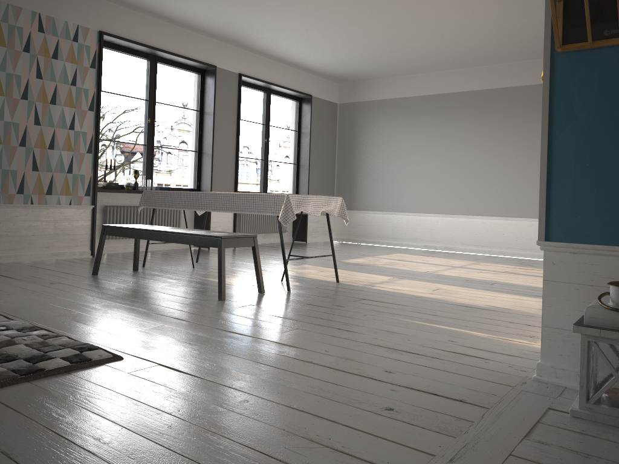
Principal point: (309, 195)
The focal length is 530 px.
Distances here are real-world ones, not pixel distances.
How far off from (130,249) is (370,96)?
16.8ft

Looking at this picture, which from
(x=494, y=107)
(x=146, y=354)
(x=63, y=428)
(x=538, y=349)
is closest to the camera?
(x=63, y=428)

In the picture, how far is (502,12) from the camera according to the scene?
20.4ft

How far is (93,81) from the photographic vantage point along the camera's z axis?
6.16 metres

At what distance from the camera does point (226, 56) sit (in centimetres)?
784

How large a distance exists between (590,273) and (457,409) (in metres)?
0.81

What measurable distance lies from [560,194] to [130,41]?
565 cm

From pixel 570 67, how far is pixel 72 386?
237 centimetres

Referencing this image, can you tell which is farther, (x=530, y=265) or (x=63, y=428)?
(x=530, y=265)

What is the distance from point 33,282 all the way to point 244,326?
7.36ft

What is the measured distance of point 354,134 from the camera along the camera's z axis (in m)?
9.97

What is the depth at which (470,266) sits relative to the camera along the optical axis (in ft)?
21.8

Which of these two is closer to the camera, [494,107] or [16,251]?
[16,251]

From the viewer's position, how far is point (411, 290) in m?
4.56

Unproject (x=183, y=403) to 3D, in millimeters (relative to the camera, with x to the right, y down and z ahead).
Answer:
(-445, 734, 1888)

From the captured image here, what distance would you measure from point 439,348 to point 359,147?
7366 mm

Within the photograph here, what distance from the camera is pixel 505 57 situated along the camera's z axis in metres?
8.00

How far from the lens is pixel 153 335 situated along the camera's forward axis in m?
2.79

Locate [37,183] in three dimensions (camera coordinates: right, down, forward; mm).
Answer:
(-2887, -122, 5669)

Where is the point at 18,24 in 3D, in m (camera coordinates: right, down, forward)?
(-2.98, -1.75, 5.48)

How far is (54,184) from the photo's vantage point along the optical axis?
19.1 ft

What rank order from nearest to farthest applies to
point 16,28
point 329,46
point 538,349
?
point 538,349 → point 16,28 → point 329,46
